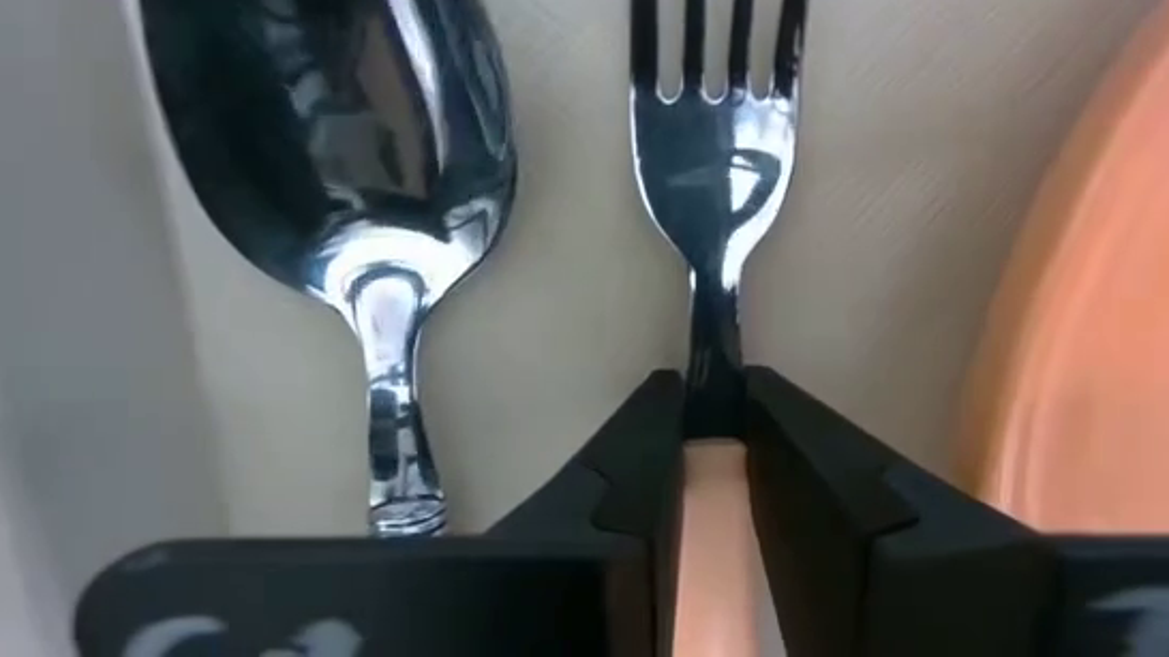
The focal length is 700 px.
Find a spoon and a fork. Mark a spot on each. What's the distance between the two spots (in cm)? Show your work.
Spoon: at (324, 46), depth ≈ 8.2 cm
Fork: at (714, 142), depth ≈ 9.7 cm
Difference in the image plane ≈ 4.9 cm
Depth difference = 9.7 − 8.2 = 1.5 cm
Straight-line distance = √(difference in the image plane² + depth difference²) = √(4.9² + 1.5²) = 5.1 cm
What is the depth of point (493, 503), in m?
0.106
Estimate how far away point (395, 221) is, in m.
0.089
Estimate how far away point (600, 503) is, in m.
0.064
